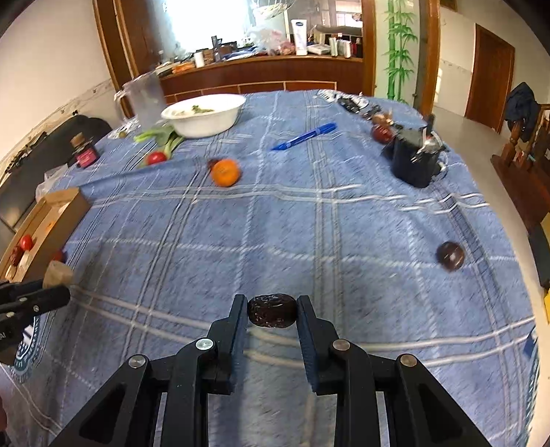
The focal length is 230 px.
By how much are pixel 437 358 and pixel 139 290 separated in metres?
0.246

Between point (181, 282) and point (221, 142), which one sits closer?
point (181, 282)

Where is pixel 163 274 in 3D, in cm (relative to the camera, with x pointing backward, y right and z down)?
(-18.0, -10.0, 4.4)

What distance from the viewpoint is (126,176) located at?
1.006 feet

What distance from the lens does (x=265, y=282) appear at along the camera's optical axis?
16.7 cm

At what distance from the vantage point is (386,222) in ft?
0.641

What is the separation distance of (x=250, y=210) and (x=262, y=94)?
42.5 cm

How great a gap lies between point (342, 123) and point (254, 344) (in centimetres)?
36.0

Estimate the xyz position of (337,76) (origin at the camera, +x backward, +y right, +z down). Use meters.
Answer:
(-0.711, 0.242, -0.573)

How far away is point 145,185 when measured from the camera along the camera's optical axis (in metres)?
0.284

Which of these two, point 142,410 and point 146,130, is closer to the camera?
point 142,410

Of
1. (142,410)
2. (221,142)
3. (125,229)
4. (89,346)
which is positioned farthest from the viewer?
(221,142)

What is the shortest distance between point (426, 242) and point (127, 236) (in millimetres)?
313

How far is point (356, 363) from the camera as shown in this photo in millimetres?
60

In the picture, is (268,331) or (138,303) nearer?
(268,331)

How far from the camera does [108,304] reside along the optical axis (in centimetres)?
16.0

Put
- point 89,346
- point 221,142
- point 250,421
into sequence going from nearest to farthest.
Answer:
1. point 250,421
2. point 89,346
3. point 221,142

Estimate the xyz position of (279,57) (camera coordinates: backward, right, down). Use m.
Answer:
(-0.702, 0.020, -0.649)

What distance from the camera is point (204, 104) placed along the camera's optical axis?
1.302ft

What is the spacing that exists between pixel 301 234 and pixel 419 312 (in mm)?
119

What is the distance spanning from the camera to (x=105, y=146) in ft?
1.530

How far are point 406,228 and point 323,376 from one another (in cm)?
17.4

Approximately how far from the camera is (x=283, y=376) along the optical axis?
0.385 ft
